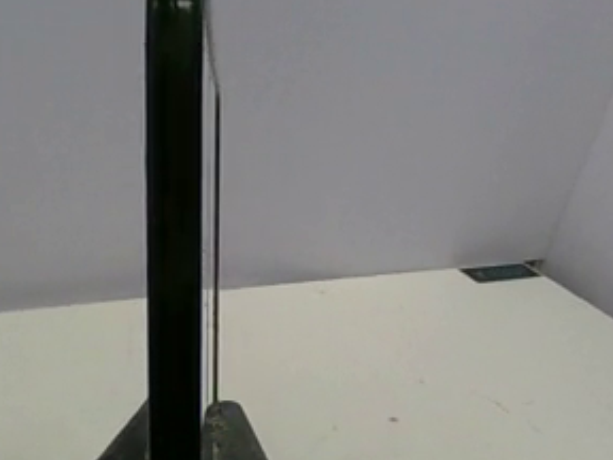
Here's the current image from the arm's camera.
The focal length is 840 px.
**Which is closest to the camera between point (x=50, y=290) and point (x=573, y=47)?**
point (x=50, y=290)

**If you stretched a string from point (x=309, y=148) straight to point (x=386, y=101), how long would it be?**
9.0 centimetres

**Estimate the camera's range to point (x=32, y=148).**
63.9 centimetres

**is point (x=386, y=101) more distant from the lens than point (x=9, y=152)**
yes

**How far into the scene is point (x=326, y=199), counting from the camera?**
83.5 centimetres

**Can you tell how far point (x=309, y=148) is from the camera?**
79.5 centimetres

